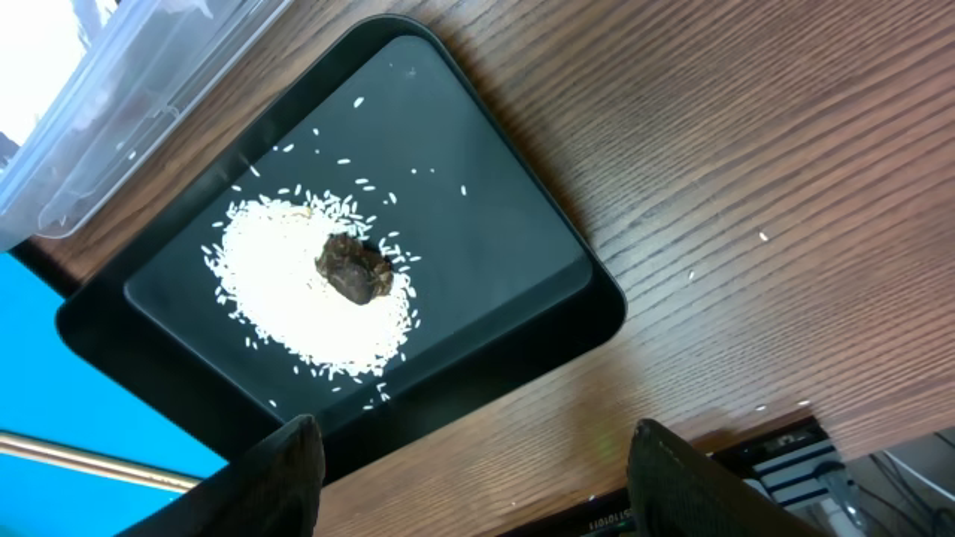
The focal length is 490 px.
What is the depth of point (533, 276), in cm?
28.0
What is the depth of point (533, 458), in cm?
35.9
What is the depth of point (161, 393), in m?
0.298
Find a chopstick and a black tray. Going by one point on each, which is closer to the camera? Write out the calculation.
Chopstick: pixel (27, 448), depth: about 37.4 cm
Black tray: pixel (518, 303), depth: about 29.0 cm
Depths: 29.0 < 37.4
Closer to the camera: black tray
